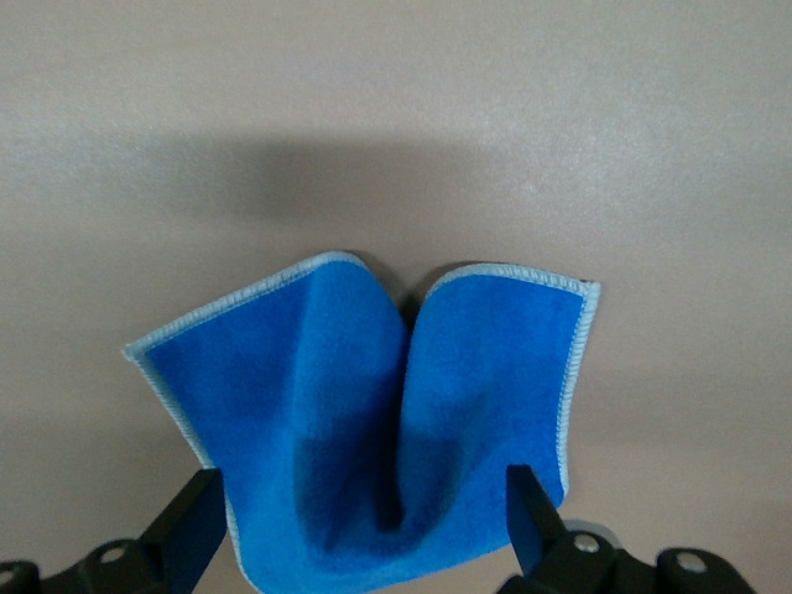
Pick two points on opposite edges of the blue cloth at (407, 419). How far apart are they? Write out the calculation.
Real span: about 13.0 cm
Edges: (332, 252), (470, 558)
Span in the image = sqrt((470 - 332)^2 + (558 - 252)^2) = 336 px
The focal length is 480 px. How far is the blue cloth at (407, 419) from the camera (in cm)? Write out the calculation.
Distance from the camera = focal length * real span / span in the image = 480 * 13.0 / 336 = 18.6 cm
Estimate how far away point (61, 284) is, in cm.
21.9
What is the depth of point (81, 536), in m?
0.257
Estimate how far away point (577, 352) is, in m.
0.205
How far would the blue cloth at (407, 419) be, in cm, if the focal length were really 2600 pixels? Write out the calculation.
Distance from the camera = focal length * real span / span in the image = 2600 * 13.0 / 336 = 100.6 cm
